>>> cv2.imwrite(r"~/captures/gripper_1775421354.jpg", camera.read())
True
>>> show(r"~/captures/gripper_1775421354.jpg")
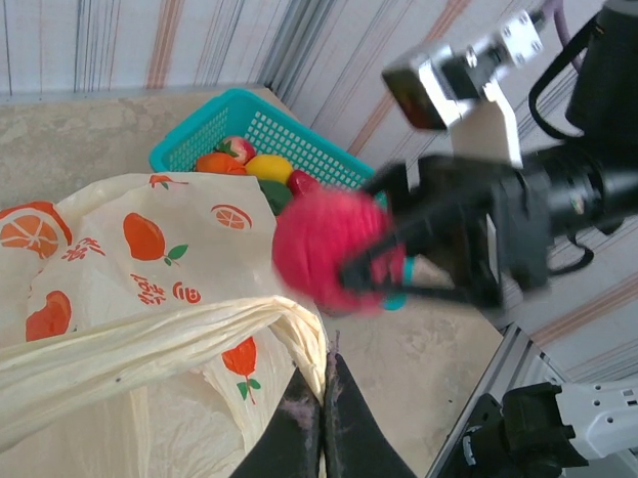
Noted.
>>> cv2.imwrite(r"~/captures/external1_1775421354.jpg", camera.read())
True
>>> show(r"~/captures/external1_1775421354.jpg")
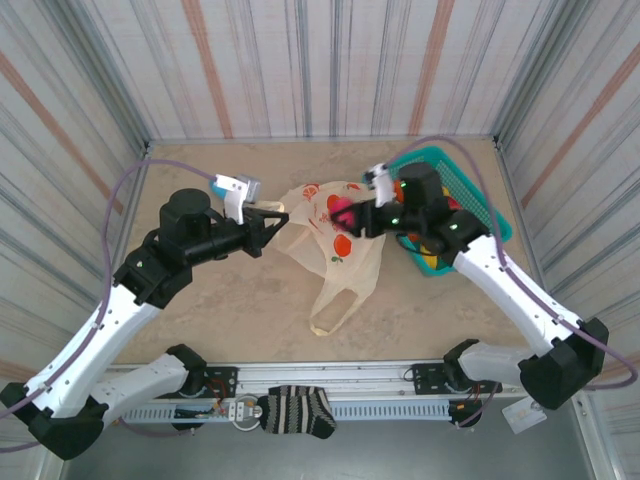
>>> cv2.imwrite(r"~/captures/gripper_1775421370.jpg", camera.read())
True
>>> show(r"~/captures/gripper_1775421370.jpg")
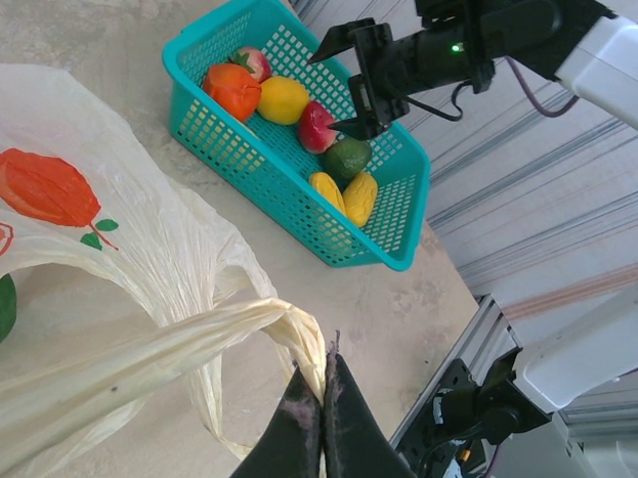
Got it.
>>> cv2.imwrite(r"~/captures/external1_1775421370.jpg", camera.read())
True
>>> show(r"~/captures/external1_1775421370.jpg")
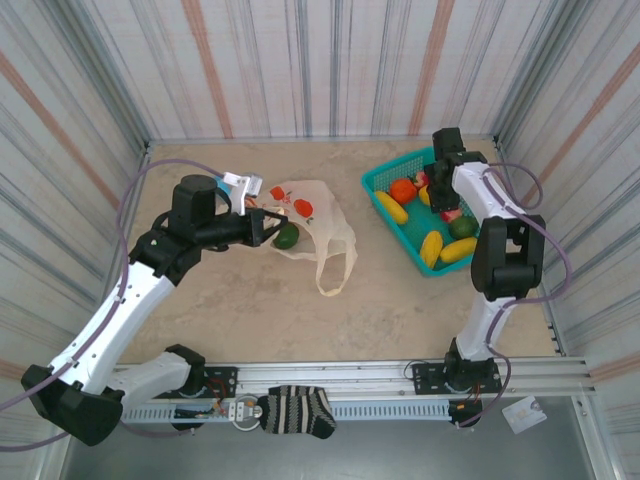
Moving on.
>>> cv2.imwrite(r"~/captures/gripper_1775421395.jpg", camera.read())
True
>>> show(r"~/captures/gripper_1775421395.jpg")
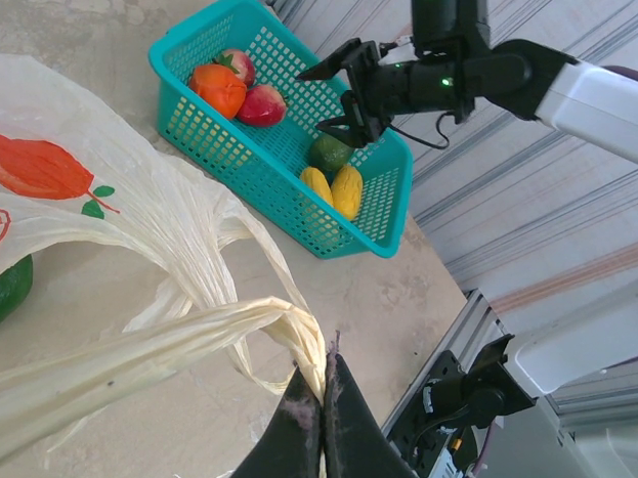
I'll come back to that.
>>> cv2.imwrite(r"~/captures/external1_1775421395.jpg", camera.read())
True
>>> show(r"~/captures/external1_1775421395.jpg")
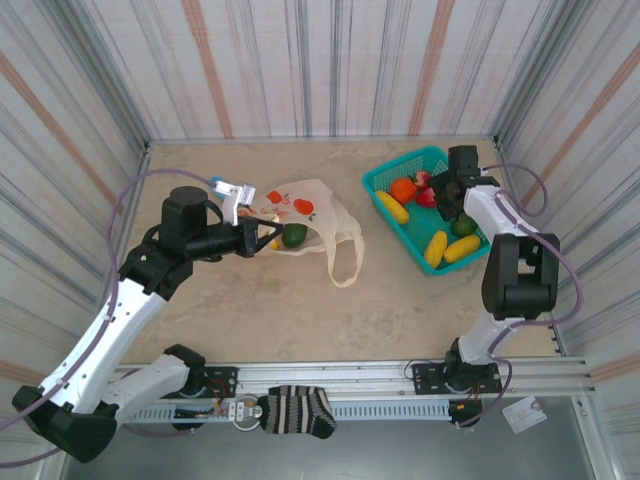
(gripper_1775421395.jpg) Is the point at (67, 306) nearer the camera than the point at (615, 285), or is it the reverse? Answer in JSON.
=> {"answer": "point at (67, 306)"}
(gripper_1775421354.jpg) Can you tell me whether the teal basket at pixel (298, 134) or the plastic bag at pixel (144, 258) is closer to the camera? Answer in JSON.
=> {"answer": "plastic bag"}
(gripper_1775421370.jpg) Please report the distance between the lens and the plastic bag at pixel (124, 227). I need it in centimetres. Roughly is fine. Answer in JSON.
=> {"answer_cm": 25}
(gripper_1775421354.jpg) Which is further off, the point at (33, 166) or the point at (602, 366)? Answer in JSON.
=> {"answer": "point at (602, 366)"}
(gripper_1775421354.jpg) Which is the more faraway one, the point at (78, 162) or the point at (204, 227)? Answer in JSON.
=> {"answer": "point at (78, 162)"}
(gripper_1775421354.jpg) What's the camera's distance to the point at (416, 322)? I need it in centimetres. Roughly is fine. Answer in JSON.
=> {"answer_cm": 64}
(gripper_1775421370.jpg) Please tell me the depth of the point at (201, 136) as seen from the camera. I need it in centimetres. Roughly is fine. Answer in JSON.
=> {"answer_cm": 44}
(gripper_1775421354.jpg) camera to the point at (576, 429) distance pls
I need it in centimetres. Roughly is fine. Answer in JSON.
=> {"answer_cm": 41}
